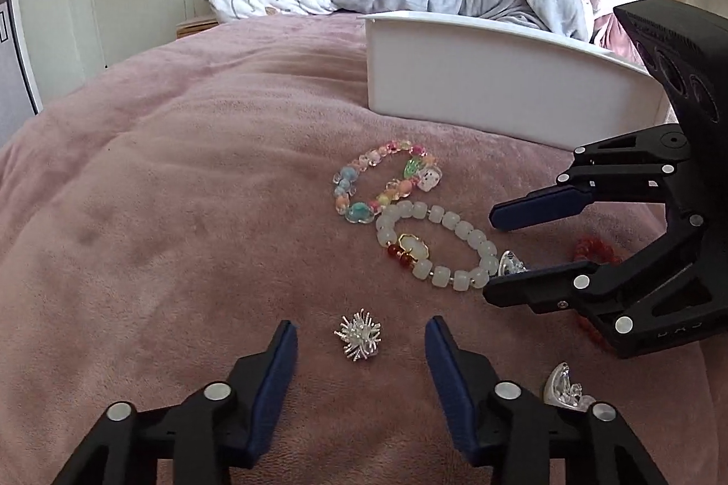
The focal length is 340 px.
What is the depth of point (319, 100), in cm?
30.4
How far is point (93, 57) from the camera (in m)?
1.550
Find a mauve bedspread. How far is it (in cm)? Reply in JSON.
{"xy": [138, 240], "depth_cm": 15.8}
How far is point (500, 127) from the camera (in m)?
0.281
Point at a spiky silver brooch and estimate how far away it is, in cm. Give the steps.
Position in the image: (360, 333)
Endpoints: (345, 342), (380, 325)
Size in pixels = sqrt((380 - 345)**2 + (342 - 325)**2) = 39 px
True size ~ 1.7 cm
Depth = focal length * true size / size in pixels = 340 * 1.7 / 39 = 14.8 cm
